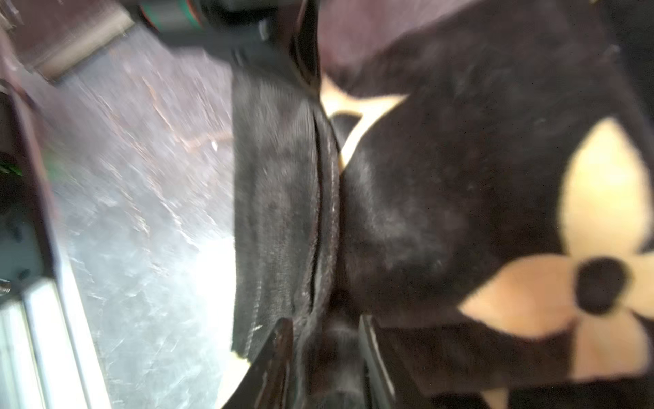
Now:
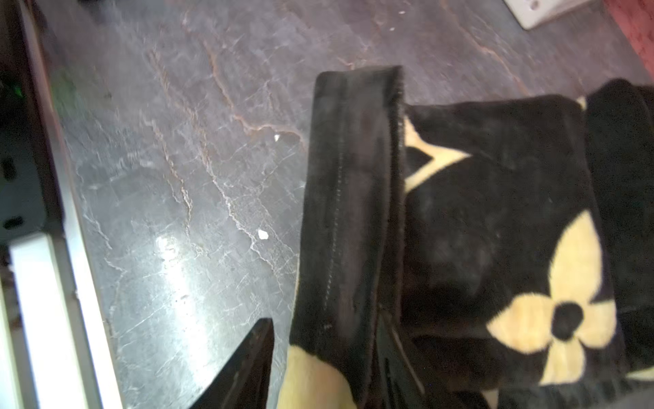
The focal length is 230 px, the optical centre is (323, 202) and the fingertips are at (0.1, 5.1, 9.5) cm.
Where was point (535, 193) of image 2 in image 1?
[516, 117]
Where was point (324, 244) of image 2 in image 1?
[251, 243]
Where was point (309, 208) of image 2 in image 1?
[238, 208]
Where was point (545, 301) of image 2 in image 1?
[559, 262]
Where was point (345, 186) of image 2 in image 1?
[265, 177]
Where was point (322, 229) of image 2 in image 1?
[248, 228]
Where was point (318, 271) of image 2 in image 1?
[248, 273]
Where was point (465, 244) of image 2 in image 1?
[420, 208]
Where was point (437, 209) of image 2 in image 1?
[376, 174]
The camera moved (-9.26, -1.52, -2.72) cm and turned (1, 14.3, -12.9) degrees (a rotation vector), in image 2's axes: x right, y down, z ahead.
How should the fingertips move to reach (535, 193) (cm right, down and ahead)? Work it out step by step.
Same point in image 1: (516, 117)
Lens distortion: small
With the camera's turn undone = (516, 117) rotated by (-1, -14.3, 12.9) degrees = (444, 166)
Parallax in x = 444 - 535 = -91 px
Pixels from centre = 444 - 323 = 121 px
Depth = (focal length * move right - pixels from centre * move ahead) / parallax = (230 * (-9.26) - 121 * (-2.72)) / (-91) = (-2129.8 - (-329.12)) / (-91) = -1800.68 / (-91) = 19.8 cm
Right of the camera ~ 18.4 cm
Down from the camera ~ -0.7 cm
Offset = (right, down, depth) - fingertips = (18.4, -0.7, 19.8) - (0.1, 5.1, 9.5) = (18.3, -5.8, 10.3) cm
Between the fingers? no
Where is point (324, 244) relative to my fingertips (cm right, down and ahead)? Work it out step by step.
Same point in image 1: (251, 243)
Lens distortion: small
With the camera's turn undone = (251, 243) rotated by (-1, -14.3, 12.9) degrees = (172, 226)
Parallax in x = 172 - 324 = -152 px
Pixels from centre = 172 - 323 = -151 px
Depth = (focal length * move right - pixels from centre * move ahead) / parallax = (230 * (-9.26) - (-151) * (-2.72)) / (-152) = (-2129.8 - 410.72) / (-152) = -2540.52 / (-152) = 16.7 cm
Right of the camera ~ 0.1 cm
Down from the camera ~ 2.9 cm
Offset = (right, down, depth) - fingertips = (0.1, 2.9, 16.7) - (0.1, 5.1, 9.5) = (0.0, -2.2, 7.2) cm
Between the fingers? no
